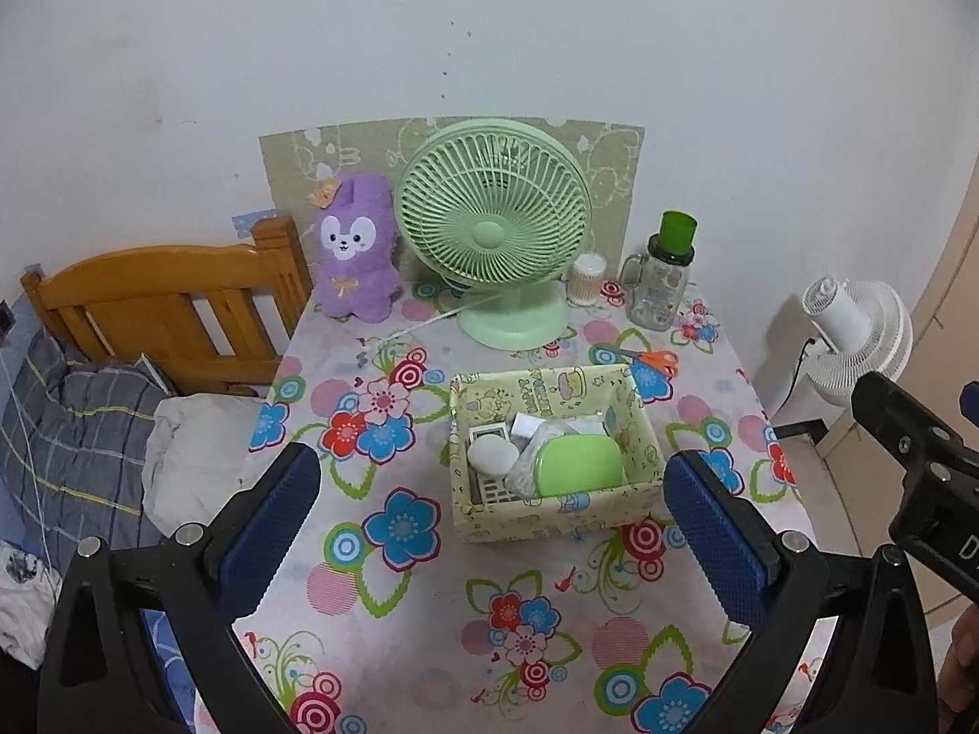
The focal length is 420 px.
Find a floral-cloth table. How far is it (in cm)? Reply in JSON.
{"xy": [417, 599], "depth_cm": 34.2}
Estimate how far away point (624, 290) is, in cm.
70.6
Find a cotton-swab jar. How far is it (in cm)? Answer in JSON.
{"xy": [587, 278], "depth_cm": 64.0}
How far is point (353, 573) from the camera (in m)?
0.357
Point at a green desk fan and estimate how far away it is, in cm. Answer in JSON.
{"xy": [495, 234], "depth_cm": 42.6}
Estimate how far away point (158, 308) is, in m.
0.693
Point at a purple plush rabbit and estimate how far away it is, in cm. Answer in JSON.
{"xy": [356, 255], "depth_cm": 58.0}
